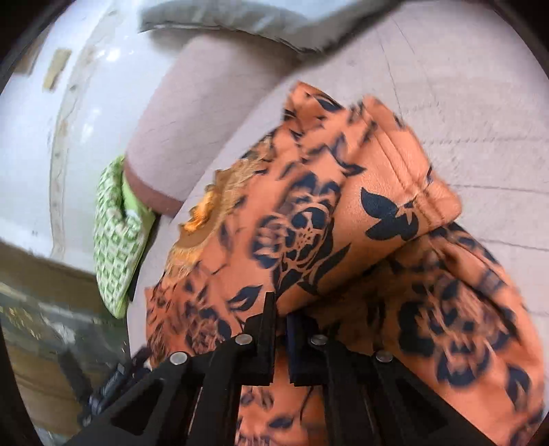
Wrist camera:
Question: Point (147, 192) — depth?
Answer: 47.2 cm

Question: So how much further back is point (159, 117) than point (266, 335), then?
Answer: 28.1 cm

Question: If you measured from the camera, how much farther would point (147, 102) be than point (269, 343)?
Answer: 42.9 cm

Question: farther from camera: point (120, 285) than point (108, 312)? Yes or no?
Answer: No

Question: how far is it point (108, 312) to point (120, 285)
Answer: 61.9 cm

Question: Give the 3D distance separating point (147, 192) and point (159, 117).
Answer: 20.4 cm

